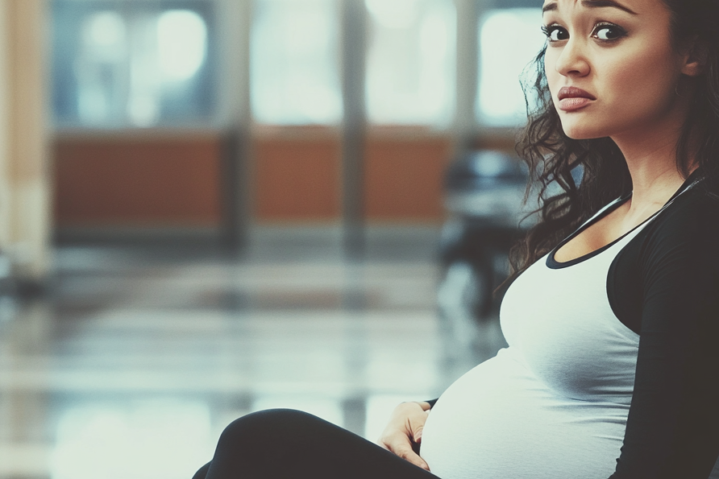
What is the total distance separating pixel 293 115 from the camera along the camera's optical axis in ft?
75.4

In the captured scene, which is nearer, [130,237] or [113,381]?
[113,381]

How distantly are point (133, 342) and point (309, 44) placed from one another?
11917mm

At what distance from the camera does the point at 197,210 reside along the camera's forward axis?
23048 mm

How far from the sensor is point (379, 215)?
75.6 ft

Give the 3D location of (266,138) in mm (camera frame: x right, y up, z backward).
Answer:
(-1016, 1100, -22953)

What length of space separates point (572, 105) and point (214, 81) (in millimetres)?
20727

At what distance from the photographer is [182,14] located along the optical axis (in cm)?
2278

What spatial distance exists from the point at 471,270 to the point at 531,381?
9.00 m

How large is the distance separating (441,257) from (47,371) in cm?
368

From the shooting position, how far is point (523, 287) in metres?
2.45

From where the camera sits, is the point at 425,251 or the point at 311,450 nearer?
the point at 311,450

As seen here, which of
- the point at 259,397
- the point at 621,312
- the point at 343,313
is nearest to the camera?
the point at 621,312

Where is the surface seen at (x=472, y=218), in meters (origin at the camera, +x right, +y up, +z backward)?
(0.64, 0.12, -11.82)

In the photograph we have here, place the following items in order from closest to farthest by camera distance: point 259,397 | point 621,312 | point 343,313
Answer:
point 621,312
point 259,397
point 343,313

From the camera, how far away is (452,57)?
22.6m

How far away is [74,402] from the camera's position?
8.40m

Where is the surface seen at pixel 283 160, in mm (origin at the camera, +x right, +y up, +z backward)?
(-831, 862, -22950)

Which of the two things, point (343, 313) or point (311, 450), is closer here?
point (311, 450)

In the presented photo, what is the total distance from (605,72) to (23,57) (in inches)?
505

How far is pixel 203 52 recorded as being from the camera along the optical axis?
22.9 m

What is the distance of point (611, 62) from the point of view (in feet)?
7.41

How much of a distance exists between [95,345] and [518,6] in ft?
40.9
